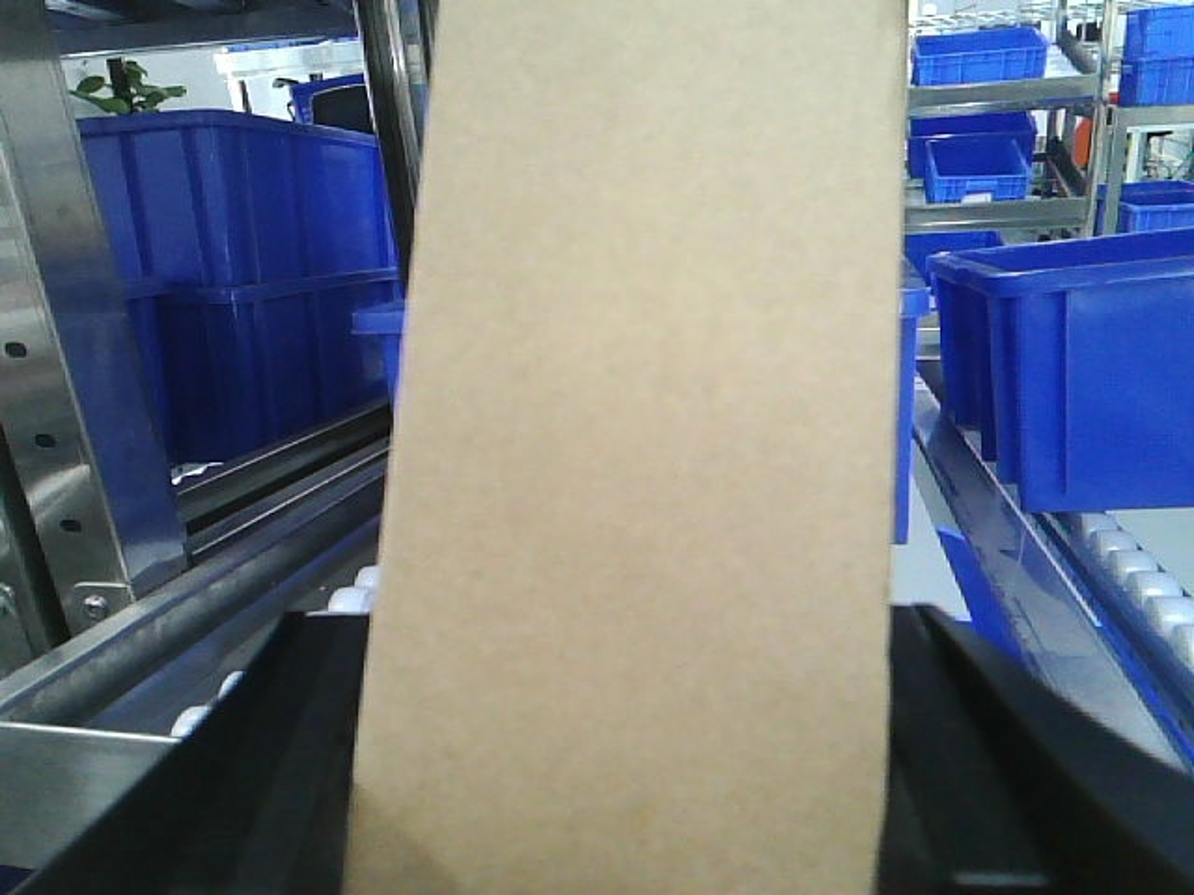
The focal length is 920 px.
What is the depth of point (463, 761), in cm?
8.1
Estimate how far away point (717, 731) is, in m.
0.082
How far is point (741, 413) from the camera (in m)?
0.083
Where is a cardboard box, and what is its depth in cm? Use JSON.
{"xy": [635, 431], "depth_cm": 8.2}
